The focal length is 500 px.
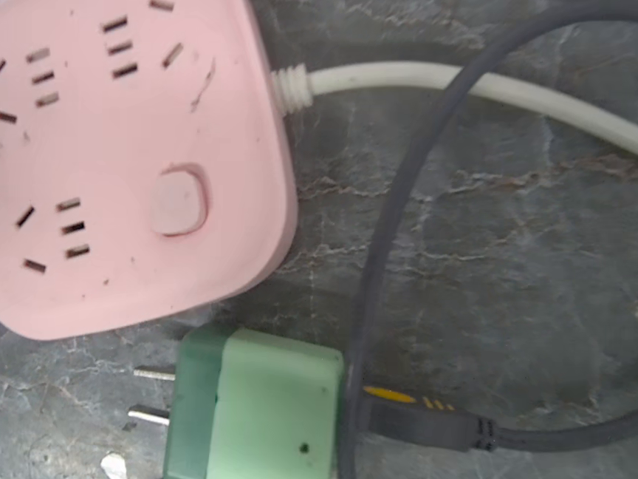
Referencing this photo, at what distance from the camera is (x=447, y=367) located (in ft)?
0.498

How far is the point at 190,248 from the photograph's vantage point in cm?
12.7

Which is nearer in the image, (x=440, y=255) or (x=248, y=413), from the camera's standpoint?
(x=248, y=413)

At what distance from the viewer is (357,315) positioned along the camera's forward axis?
0.152m

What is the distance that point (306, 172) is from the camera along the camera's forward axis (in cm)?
15.5

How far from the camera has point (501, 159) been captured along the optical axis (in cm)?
15.3

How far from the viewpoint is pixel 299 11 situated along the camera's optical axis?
0.513 feet

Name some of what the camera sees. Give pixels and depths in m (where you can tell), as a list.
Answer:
- green charger (252, 431): 0.128 m
- pink power strip (118, 135): 0.127 m
- grey cable (588, 437)

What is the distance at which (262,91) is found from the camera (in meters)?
0.126

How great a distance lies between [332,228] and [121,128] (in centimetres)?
6.7

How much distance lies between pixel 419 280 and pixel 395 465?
0.166 feet

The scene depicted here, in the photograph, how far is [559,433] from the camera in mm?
147

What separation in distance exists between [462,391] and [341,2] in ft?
0.370

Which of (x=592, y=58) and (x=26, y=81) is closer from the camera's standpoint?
(x=26, y=81)

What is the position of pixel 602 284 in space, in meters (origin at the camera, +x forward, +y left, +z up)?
(0.150, -0.074, -0.011)

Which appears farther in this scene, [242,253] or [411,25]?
[411,25]

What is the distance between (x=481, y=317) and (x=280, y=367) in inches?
2.35

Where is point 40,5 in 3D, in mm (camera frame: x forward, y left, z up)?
(129, 79, 62)
